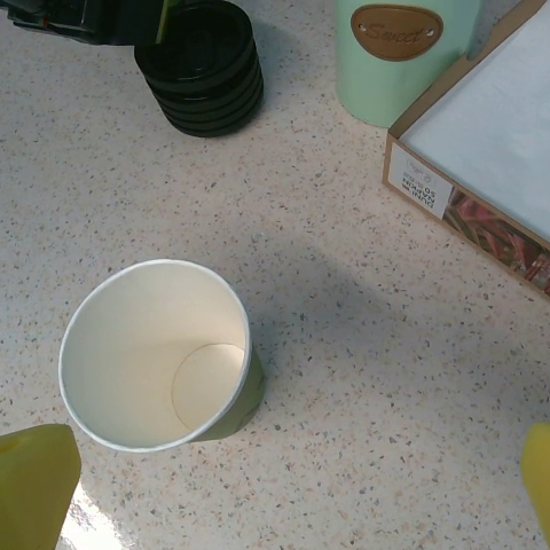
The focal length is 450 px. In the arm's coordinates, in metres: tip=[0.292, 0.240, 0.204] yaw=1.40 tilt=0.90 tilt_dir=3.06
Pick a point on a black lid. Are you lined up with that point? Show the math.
Black lid: pixel (206, 46)
Going straight down, the gripper lands at: (334, 473)
Error right in the image ~ -0.085 m
Error up in the image ~ 0.316 m
Image right, in the arm's axes = (cos(yaw), sin(yaw)) = (cos(1.40), sin(1.40)) = (0.170, 0.985)
Image up, in the arm's axes = (-sin(yaw), cos(yaw)) = (-0.985, 0.170)
Move = error right * image right + error up * image up = -0.085 * (0.170, 0.985) + 0.316 * (-0.985, 0.170) = (-0.326, -0.030) m
Target = tip + move = (0.292, 0.240) + (-0.326, -0.030) = (-0.034, 0.210) m
Distance to move = sqrt((-0.326)**2 + (-0.030)**2) = 0.327 m
Lined up (within 0.02 m)? 0.327 >= 0.02, so no
